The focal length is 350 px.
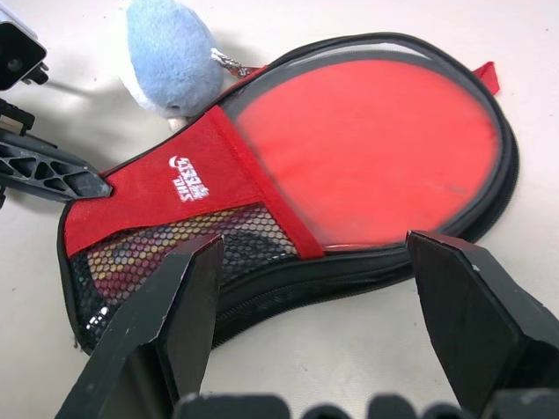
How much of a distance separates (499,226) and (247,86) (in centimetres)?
17.0

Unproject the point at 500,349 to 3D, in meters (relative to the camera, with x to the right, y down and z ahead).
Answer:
(0.040, 0.025, 0.063)

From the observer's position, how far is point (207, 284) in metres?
0.08

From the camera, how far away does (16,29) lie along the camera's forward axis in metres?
0.19

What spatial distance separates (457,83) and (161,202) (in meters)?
0.19

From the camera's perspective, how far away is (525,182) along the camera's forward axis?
183 millimetres

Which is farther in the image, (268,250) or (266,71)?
(266,71)

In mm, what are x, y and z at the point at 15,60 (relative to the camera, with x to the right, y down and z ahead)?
(-156, -88, 201)

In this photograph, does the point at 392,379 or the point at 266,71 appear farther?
the point at 266,71

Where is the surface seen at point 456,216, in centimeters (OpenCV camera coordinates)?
(8.6, 0.4, 16.9)

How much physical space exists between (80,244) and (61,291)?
0.03 m

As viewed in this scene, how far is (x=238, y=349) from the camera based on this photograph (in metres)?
0.17

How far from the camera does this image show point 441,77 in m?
0.21

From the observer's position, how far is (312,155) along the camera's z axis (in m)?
0.20

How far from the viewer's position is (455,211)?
0.17 meters

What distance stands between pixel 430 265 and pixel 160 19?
0.20m

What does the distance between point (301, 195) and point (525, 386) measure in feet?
0.45

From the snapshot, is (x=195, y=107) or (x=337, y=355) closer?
(x=337, y=355)

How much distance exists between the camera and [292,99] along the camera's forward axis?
0.730ft

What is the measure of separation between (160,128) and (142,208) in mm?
75

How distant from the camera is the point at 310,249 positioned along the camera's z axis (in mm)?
167
